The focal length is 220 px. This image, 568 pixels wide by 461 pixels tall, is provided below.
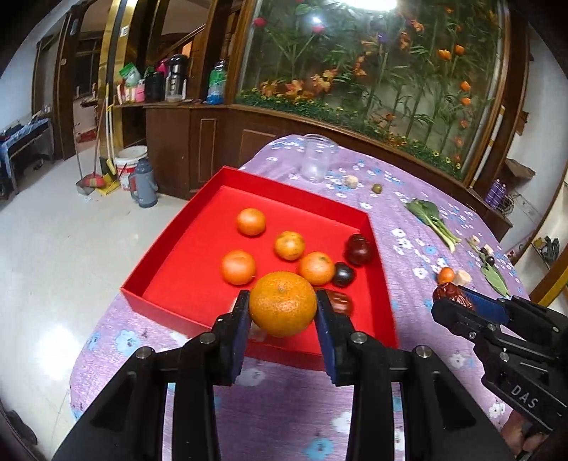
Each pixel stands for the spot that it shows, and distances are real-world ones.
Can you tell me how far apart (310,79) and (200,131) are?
78.7 cm

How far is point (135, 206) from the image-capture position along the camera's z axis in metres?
1.393

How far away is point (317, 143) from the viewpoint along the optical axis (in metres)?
0.400

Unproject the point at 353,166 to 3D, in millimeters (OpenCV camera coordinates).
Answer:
(201, -206, 578)

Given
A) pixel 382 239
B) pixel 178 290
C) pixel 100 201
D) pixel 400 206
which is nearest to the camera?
pixel 178 290

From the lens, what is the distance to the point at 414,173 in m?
1.227

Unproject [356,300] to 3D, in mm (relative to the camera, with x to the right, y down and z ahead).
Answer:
(82, 69, 228)

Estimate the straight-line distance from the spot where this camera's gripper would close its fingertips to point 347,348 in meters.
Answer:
0.061

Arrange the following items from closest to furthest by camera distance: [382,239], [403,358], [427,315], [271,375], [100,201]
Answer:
[403,358]
[271,375]
[427,315]
[382,239]
[100,201]

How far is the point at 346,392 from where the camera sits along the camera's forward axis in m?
0.148

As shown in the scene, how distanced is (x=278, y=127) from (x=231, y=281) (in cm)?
129.8

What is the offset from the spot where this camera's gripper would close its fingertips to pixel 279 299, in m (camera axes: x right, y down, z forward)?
(-0.002, -0.006, -0.031)

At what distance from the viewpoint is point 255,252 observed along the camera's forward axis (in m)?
0.242

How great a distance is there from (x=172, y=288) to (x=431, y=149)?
1667 millimetres

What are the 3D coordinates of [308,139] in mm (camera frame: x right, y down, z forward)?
(50, -197, 401)

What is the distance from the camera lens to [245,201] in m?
0.307

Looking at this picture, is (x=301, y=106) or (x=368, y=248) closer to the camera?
(x=368, y=248)

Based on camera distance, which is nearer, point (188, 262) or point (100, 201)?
point (188, 262)

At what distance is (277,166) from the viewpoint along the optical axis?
44.8cm

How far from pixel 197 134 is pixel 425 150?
1.562m

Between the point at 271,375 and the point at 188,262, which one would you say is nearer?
the point at 271,375

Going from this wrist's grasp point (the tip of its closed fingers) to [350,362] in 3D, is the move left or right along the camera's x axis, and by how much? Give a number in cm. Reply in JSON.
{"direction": "right", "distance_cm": 2.5}

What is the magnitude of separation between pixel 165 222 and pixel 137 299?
141.4cm

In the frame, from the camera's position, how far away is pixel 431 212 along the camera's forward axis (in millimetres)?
454

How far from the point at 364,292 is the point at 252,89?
146.1cm

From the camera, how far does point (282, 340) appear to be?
0.174 m

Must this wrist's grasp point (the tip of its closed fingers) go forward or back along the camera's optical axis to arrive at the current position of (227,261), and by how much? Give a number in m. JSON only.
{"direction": "forward", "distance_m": 0.061}
